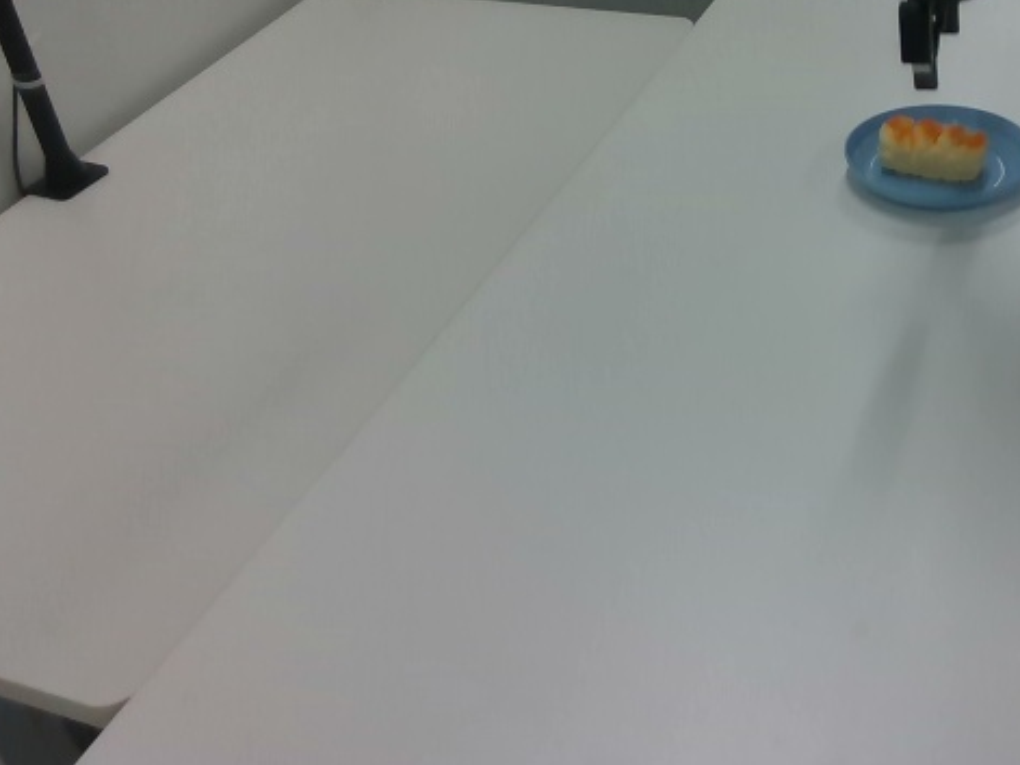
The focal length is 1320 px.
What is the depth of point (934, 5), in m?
1.181
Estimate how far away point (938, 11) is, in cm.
118.4
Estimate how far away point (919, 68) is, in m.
1.207
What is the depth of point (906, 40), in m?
1.170
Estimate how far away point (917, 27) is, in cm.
116.4
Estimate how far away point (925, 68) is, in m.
1.203
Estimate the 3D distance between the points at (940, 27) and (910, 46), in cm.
3.2
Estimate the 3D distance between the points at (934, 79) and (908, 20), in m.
0.080
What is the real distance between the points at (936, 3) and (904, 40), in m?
0.049
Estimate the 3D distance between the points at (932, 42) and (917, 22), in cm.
3.9
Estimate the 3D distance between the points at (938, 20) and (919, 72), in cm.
5.0
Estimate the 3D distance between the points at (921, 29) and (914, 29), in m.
0.006
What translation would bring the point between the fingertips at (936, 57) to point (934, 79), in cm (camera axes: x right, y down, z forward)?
-1.1, 2.8, -4.2
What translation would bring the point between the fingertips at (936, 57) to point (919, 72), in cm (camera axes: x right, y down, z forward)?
-2.6, 2.4, -5.0
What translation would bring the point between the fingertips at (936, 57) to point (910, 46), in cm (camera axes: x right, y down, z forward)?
-3.6, 0.3, -6.3
